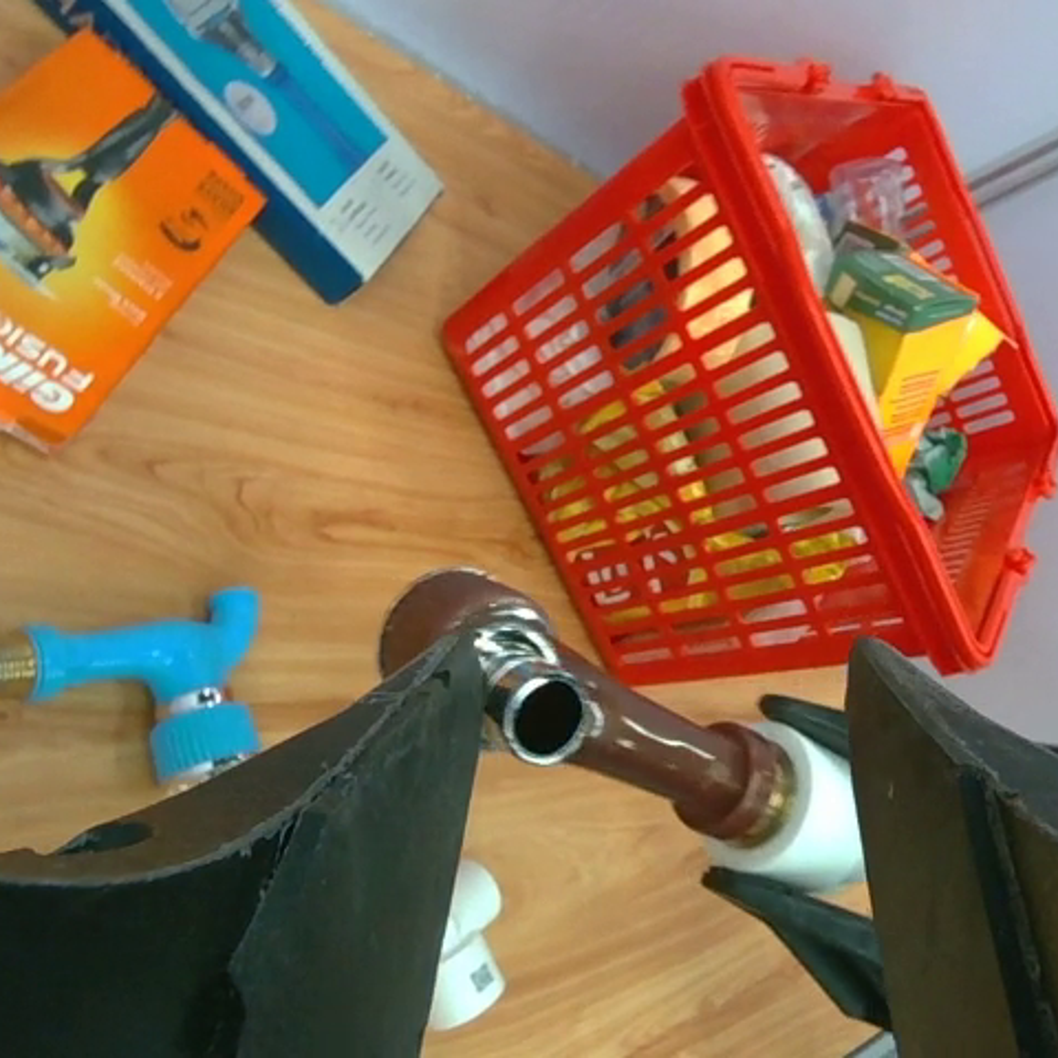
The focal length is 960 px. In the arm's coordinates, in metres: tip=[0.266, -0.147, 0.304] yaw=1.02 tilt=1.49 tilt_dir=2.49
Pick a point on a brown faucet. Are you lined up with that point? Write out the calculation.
Brown faucet: at (567, 715)
Going straight down, the gripper lands at: (519, 696)
Offset right in the picture ≈ 0.011 m
Offset up in the picture ≈ 0.000 m
Picture right, in the arm's axes = (cos(yaw), sin(yaw)) = (cos(1.02), sin(1.02)) = (0.523, 0.852)
Picture up, in the arm's axes = (-sin(yaw), cos(yaw)) = (-0.852, 0.523)
Move = offset right × picture right + offset up × picture up = 0.011 × (0.523, 0.852) + 0.000 × (-0.852, 0.523) = (0.006, 0.009) m
Goal = tip + move = (0.266, -0.147) + (0.006, 0.009) = (0.272, -0.138) m
Length of the move = √(0.006² + 0.009²) = 0.011 m
Lined up (within 0.02 m)? 0.011 < 0.02, so yes
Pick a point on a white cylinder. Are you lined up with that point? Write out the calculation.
White cylinder: at (807, 854)
Going straight down, the gripper lands at: (519, 696)
Offset right in the picture ≈ 0.094 m
Offset up in the picture ≈ -0.009 m
Picture right, in the arm's axes = (cos(yaw), sin(yaw)) = (cos(1.02), sin(1.02)) = (0.523, 0.852)
Picture up, in the arm's axes = (-sin(yaw), cos(yaw)) = (-0.852, 0.523)
Move = offset right × picture right + offset up × picture up = 0.094 × (0.523, 0.852) + (-0.009) × (-0.852, 0.523) = (0.057, 0.075) m
Goal = tip + move = (0.266, -0.147) + (0.057, 0.075) = (0.323, -0.072) m
Length of the move = √(0.057² + 0.075²) = 0.094 m
Lined up (within 0.02 m)? 0.094 ≥ 0.02, so no
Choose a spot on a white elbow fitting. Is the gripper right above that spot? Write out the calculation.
White elbow fitting: at (470, 981)
Going straight down, the gripper lands at: (519, 696)
Offset right in the picture ≈ 0.199 m (as if seen from straight overhead; perspective puts the point's pixel left of the landing spot)
Offset up in the picture ≈ -0.013 m
Picture right, in the arm's axes = (cos(yaw), sin(yaw)) = (cos(1.02), sin(1.02)) = (0.523, 0.852)
Picture up, in the arm's axes = (-sin(yaw), cos(yaw)) = (-0.852, 0.523)
Move = offset right × picture right + offset up × picture up = 0.199 × (0.523, 0.852) + (-0.013) × (-0.852, 0.523) = (0.115, 0.163) m
Goal = tip + move = (0.266, -0.147) + (0.115, 0.163) = (0.381, 0.016) m
Length of the move = √(0.115² + 0.163²) = 0.199 m
Lined up (within 0.02 m)? 0.199 ≥ 0.02, so no
